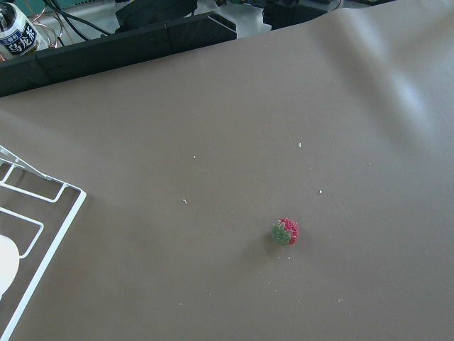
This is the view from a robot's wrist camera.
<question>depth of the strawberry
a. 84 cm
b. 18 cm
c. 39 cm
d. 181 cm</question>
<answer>c</answer>
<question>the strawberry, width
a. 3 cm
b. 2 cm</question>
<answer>a</answer>
